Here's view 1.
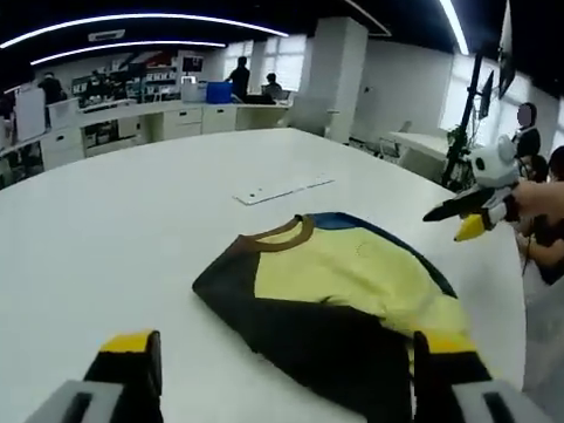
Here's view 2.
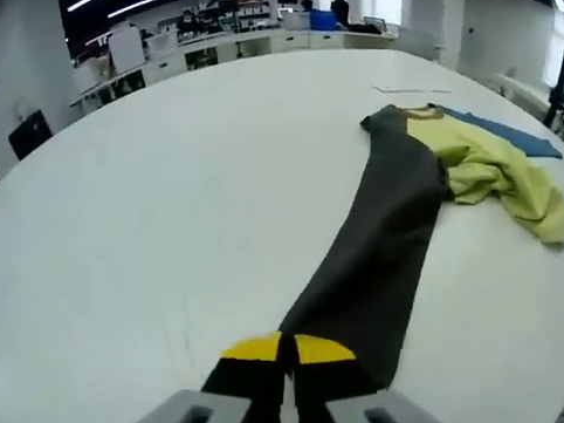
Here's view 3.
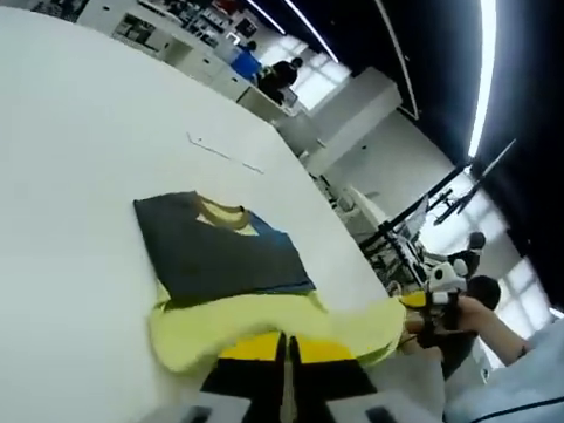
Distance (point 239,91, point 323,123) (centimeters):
238.1
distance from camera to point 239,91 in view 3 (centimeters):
242.1
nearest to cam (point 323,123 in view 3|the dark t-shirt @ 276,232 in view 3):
dark t-shirt @ 276,232 in view 3
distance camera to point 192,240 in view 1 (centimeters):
35.8
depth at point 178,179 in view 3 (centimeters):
41.4
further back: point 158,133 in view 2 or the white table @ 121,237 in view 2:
point 158,133 in view 2
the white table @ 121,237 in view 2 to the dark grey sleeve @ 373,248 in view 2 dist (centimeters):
24.1
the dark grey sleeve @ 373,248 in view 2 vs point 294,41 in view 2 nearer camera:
dark grey sleeve @ 373,248 in view 2
